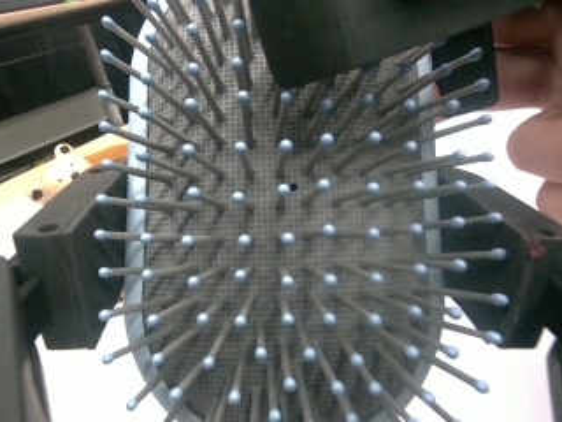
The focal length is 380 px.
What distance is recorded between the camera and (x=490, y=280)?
3.21 inches

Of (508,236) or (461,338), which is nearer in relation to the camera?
(508,236)

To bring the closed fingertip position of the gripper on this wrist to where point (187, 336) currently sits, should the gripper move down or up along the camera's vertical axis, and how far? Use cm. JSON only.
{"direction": "down", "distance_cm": 3.1}

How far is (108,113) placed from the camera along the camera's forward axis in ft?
5.76

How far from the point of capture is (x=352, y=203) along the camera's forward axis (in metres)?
0.09

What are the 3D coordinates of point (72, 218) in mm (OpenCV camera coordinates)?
(-40, 2, 71)

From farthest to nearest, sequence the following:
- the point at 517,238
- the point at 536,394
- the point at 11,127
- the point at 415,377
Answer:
1. the point at 11,127
2. the point at 536,394
3. the point at 415,377
4. the point at 517,238

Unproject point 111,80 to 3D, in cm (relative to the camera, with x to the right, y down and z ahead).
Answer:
(-82.0, -63.3, 179.5)

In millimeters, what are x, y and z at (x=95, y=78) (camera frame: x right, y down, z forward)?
(-831, -594, 1658)

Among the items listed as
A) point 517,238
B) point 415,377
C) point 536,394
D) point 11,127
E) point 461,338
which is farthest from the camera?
point 11,127

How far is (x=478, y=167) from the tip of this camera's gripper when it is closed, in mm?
304

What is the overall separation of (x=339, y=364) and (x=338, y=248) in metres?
0.03

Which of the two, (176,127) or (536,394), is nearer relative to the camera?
(176,127)

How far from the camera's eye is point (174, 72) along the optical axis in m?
0.09

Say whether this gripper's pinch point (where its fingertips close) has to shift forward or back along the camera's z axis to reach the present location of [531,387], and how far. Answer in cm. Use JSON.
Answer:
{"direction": "forward", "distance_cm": 8.1}

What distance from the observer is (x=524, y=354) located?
7.92 inches

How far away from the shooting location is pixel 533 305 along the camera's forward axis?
0.08 meters

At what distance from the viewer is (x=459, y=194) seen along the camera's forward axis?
89 mm

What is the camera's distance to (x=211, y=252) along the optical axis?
8.8 centimetres

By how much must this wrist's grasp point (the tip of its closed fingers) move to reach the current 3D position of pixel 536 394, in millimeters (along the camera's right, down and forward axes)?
(121, 91, 77)

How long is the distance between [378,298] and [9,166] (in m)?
2.02

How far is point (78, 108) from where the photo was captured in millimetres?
1645

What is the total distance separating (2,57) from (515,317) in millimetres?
1902

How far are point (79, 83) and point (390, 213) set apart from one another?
196.1cm

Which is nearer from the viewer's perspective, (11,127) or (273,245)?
(273,245)

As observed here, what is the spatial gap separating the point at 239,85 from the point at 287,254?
3.9 centimetres

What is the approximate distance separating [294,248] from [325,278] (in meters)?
0.01
